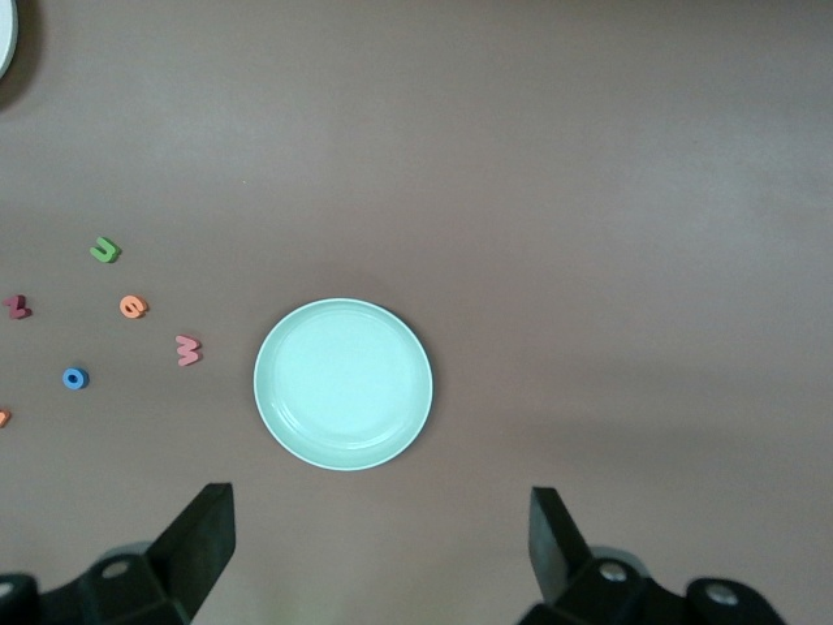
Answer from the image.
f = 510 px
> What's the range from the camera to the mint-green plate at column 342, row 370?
57.6 centimetres.
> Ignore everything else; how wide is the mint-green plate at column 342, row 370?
19.8 centimetres.
